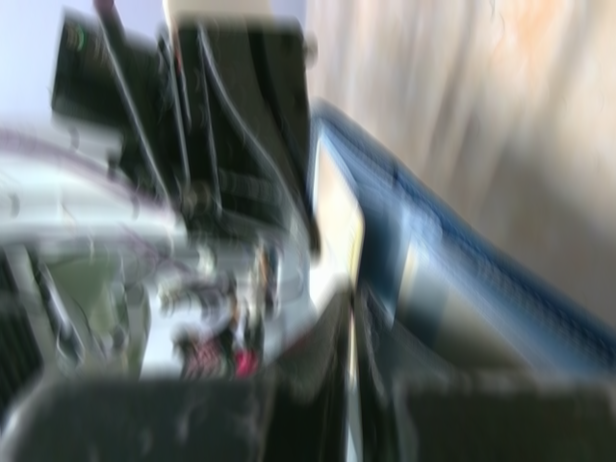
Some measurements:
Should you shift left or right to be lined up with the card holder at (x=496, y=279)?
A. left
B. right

B.

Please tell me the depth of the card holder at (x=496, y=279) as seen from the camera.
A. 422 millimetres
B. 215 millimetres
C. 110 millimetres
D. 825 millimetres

C.

